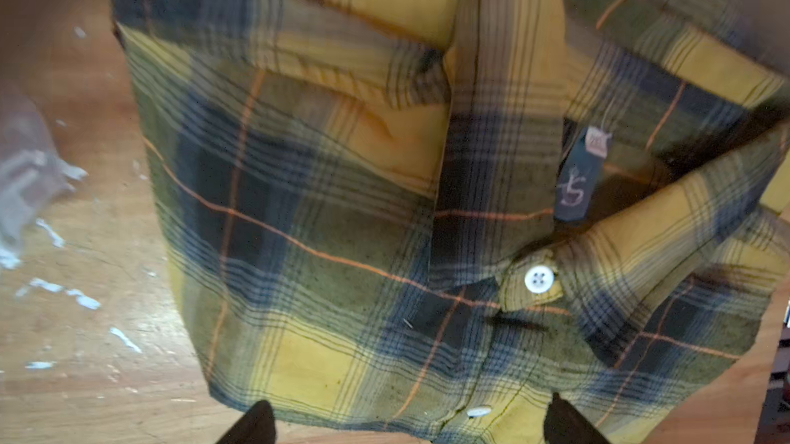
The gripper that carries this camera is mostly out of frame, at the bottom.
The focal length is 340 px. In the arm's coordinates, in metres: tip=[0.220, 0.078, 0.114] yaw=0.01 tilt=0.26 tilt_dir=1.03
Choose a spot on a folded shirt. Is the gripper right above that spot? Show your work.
Folded shirt: at (356, 221)
Going straight down, the gripper lands at: (397, 319)
Offset right in the picture ~ -0.017 m
Offset up in the picture ~ 0.042 m
Picture right, in the arm's axes = (cos(yaw), sin(yaw)) = (cos(0.01), sin(0.01)) = (1.000, 0.010)
Picture up, in the arm's axes = (-sin(yaw), cos(yaw)) = (-0.010, 1.000)
Move = offset right * picture right + offset up * picture up = -0.017 * (1.000, 0.010) + 0.042 * (-0.010, 1.000) = (-0.017, 0.042) m
New position = tip + move = (0.220, 0.078) + (-0.017, 0.042) = (0.203, 0.120) m
Length of the move = sqrt((-0.017)**2 + 0.042**2) = 0.045 m
Lined up (within 0.02 m)? 0.045 >= 0.02, so no
